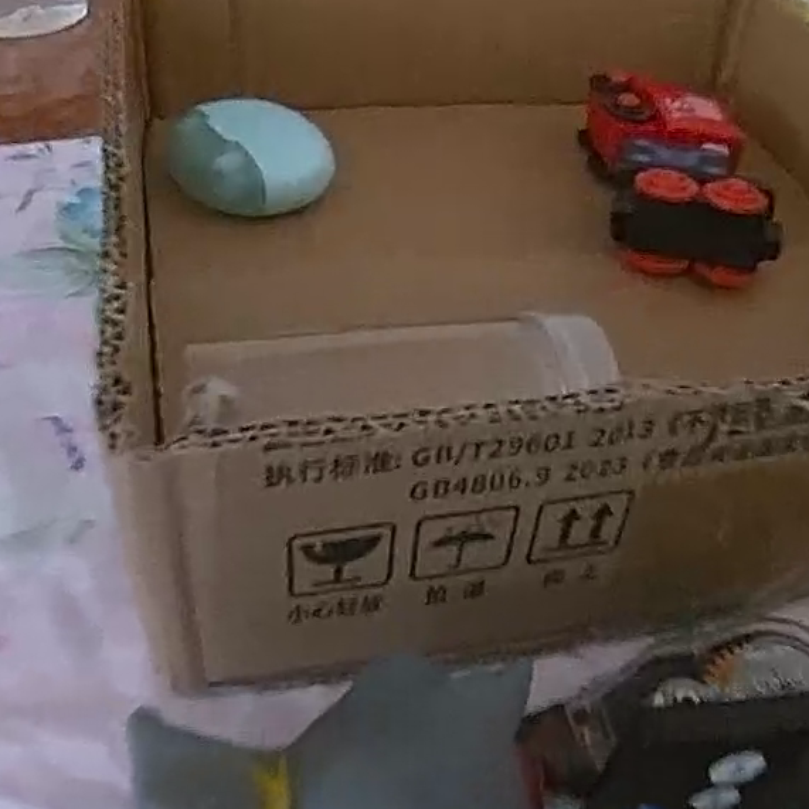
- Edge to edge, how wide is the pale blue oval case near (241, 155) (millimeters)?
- 53 mm
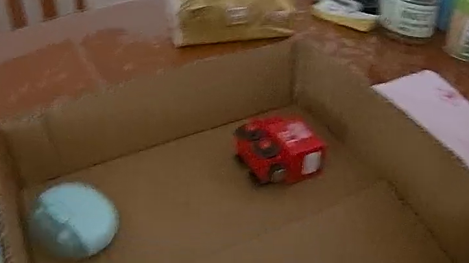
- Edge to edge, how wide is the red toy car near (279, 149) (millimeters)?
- 62 mm
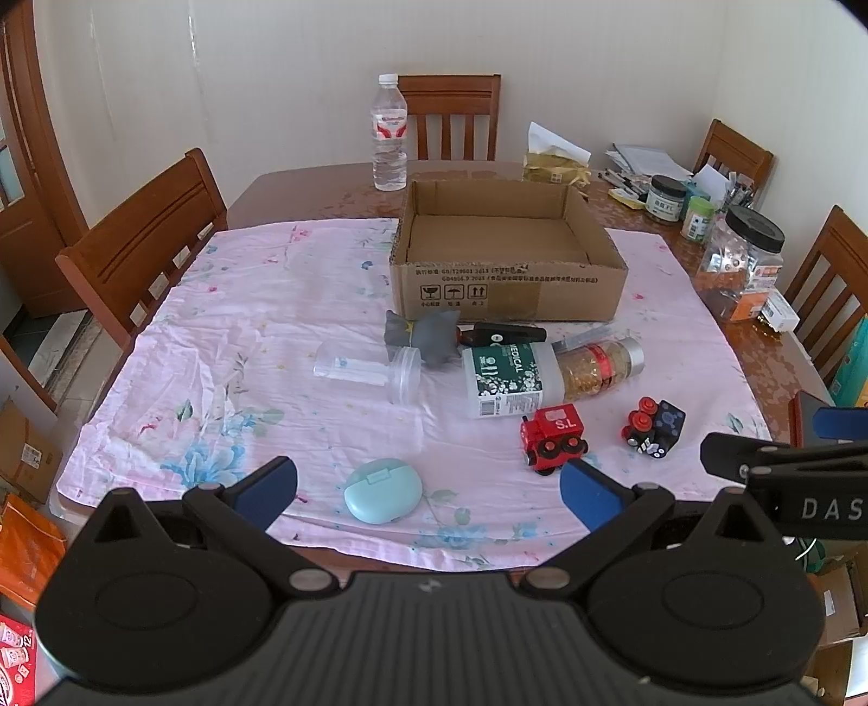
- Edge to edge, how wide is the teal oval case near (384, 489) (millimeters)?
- 59 mm
